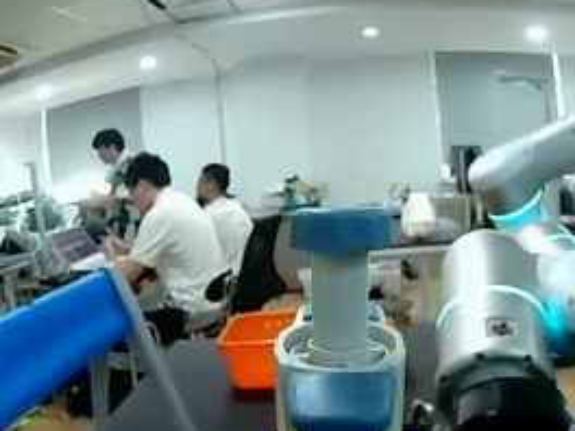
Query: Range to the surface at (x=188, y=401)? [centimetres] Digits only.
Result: 70.2
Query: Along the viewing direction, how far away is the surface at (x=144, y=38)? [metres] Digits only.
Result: 3.969
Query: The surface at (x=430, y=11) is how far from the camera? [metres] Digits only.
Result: 3.823
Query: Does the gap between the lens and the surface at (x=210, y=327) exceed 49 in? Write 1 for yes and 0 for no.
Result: 1
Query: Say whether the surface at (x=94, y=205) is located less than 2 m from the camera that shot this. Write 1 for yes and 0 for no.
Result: 0
